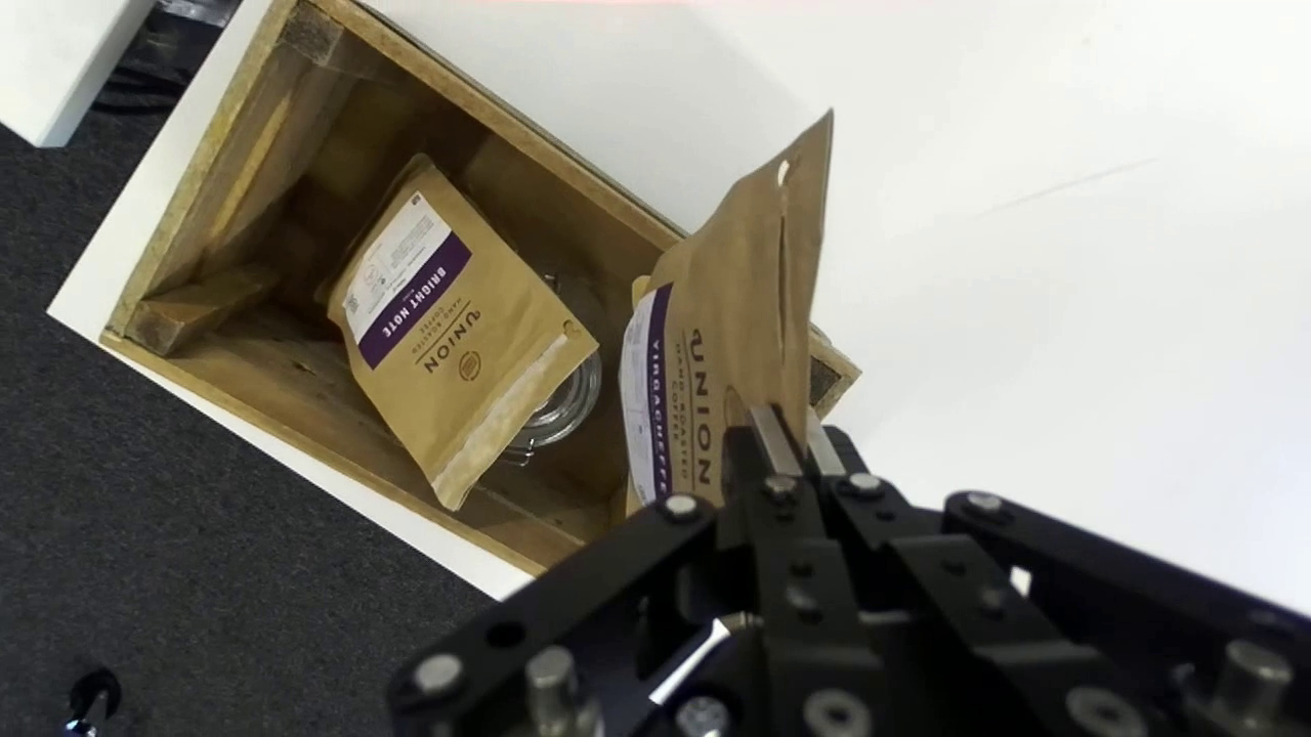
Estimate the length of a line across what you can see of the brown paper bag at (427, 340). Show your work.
Real size ≈ 12.5 cm
Edge pixels: (369, 396), (517, 256)
Size in pixels = √((517 − 369)² + (396 − 256)²) = 204 px
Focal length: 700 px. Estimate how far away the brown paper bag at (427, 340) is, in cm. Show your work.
Depth = focal length × real size / size in pixels = 700 × 12.5 / 204 = 42.9 cm
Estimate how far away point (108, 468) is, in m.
1.38
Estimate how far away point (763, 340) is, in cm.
17.4
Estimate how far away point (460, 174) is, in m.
0.49
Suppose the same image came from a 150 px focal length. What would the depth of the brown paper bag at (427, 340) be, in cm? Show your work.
Depth = focal length × real size / size in pixels = 150 × 12.5 / 204 = 9.2 cm
